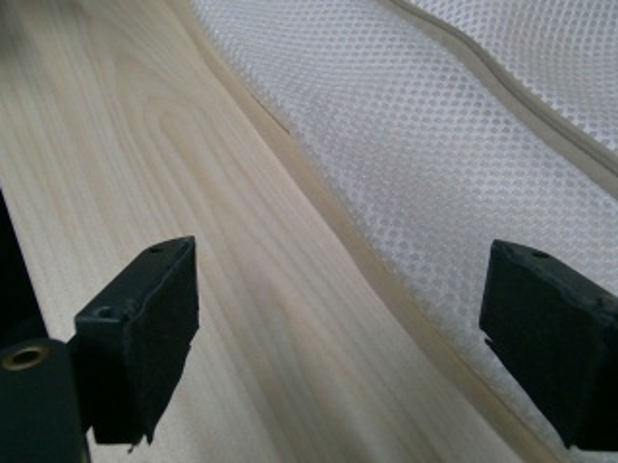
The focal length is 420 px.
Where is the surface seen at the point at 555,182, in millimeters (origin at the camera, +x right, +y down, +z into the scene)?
(85, -17, 147)

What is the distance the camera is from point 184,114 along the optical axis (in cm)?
17.9

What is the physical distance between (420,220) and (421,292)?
0.085ft

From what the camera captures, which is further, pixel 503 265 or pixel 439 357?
pixel 439 357

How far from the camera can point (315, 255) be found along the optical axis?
0.468ft

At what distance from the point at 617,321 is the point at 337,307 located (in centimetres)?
7.9

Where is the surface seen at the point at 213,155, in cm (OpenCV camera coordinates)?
(-3.8, -3.1, 16.7)

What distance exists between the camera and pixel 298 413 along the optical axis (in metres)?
0.118

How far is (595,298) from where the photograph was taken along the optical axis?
71 millimetres

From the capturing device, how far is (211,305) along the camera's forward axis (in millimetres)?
136

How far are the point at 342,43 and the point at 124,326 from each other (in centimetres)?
15.9

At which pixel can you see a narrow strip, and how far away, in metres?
(130, 174), 0.166 metres

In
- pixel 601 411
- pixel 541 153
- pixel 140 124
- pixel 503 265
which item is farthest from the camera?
pixel 140 124

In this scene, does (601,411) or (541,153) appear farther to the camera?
(541,153)

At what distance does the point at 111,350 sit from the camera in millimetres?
68

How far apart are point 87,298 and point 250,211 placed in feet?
0.206

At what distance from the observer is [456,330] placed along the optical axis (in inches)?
4.83

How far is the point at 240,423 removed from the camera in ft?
0.385
